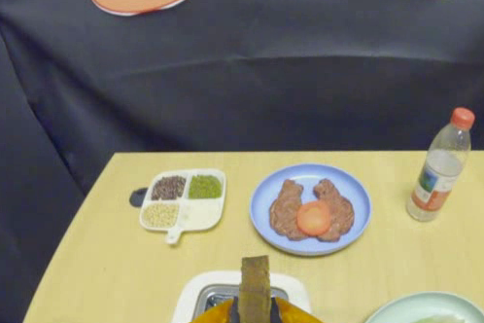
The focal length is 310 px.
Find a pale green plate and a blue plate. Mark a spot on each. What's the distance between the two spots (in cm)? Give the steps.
Pale green plate: at (421, 305), depth ≈ 35.1 cm
Blue plate: at (304, 174), depth ≈ 58.9 cm
Offset in the image plane ≈ 24.7 cm
Depth offset = 58.9 - 35.1 = 23.8 cm
Distance = sqrt(offset in the image plane^2 + depth offset^2) = sqrt(24.7^2 + 23.8^2) = 34.3 cm
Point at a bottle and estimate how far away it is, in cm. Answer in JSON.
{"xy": [451, 145], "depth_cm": 38.4}
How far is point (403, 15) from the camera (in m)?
0.55
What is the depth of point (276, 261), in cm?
46.1
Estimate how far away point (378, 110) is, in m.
0.72
